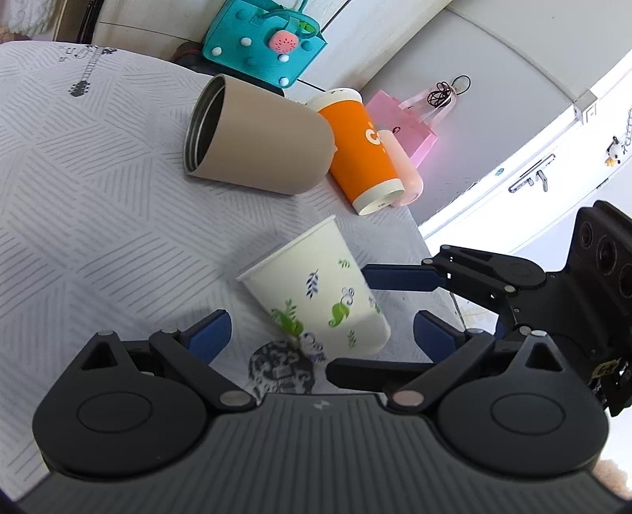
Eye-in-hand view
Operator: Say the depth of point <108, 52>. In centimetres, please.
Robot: Point <108, 52> sits about 19.3 centimetres away.
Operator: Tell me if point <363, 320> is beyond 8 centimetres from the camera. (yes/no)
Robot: Yes.
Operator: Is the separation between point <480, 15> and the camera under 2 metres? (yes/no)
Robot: Yes.
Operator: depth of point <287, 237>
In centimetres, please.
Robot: 23.0 centimetres, roughly.
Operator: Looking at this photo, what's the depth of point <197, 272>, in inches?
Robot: It's roughly 6.5 inches from the lens.
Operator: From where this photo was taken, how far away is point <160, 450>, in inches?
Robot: Point <160, 450> sits about 1.5 inches away.
